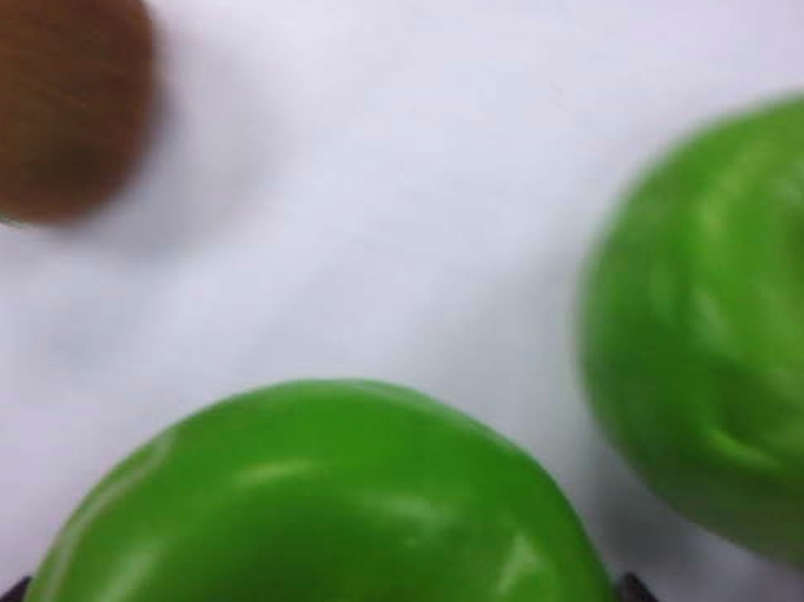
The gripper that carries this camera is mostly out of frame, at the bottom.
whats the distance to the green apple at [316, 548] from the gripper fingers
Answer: 1.7 centimeters.
